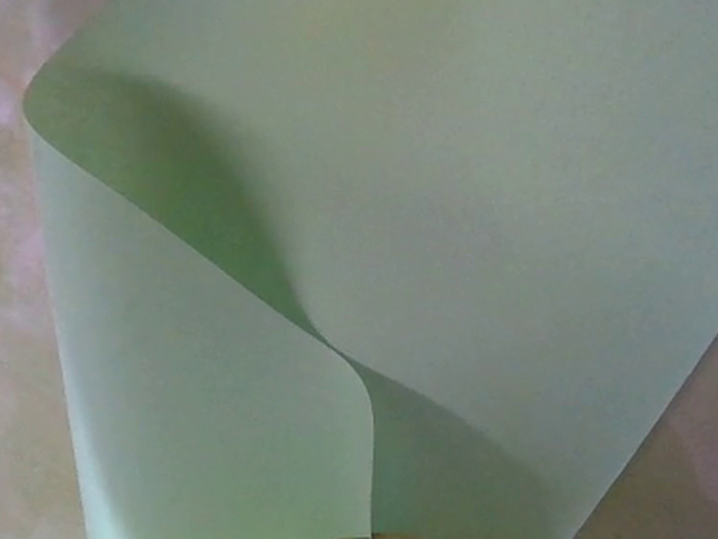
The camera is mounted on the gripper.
0.11 m: is the sheet at (x=602, y=113) farther than that from the camera?
Answer:
Nope
I'm trying to tell which is farther from the camera, pixel (x=277, y=486) or pixel (x=8, y=469).
Answer:
Pixel (x=8, y=469)
Depth-wise, pixel (x=518, y=73) or pixel (x=14, y=179): which comes first?
Answer:
Pixel (x=518, y=73)
